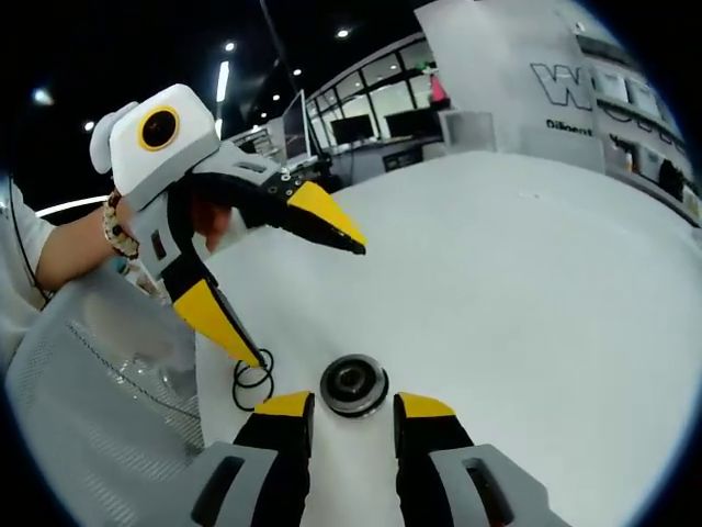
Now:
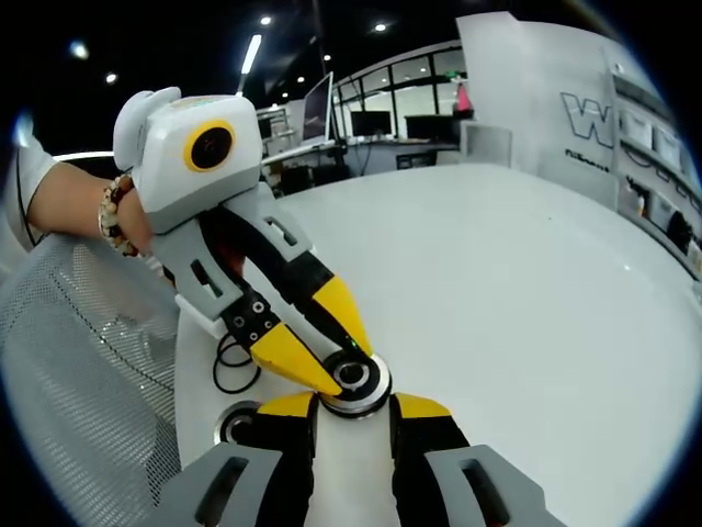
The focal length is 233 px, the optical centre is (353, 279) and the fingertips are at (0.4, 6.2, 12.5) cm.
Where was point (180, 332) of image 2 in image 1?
[198, 361]
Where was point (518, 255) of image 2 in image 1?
[508, 240]
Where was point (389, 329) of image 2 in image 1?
[386, 331]
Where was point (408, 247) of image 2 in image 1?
[400, 251]
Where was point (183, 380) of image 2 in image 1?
[206, 405]
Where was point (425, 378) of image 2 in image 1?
[425, 376]
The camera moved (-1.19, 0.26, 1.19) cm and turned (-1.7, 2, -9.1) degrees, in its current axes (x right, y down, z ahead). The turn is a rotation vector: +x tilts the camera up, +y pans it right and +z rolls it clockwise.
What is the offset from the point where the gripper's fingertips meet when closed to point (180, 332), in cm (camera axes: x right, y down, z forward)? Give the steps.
In image 1: (198, 361)
Lens distortion: too large to triangulate
Estimated depth ~ 18.3 cm
Right of the camera ~ -17.6 cm
Down from the camera ~ 5.3 cm
From the fingertips = (right, down, depth) - fingertips = (-17.6, 5.3, 18.3) - (0.4, 6.2, 12.5) = (-18.0, -0.9, 5.8) cm
Would closing now pinch that exact spot? no
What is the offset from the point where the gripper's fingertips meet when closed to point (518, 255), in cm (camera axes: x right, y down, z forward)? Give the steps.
In image 1: (508, 240)
Lens distortion: too large to triangulate
Estimated depth ~ 22.9 cm
Right of the camera ~ 19.9 cm
Down from the camera ~ -2.9 cm
From the fingertips = (right, down, depth) - fingertips = (19.9, -2.9, 22.9) - (0.4, 6.2, 12.5) = (19.5, -9.1, 10.4) cm
Would closing now pinch that exact spot? no
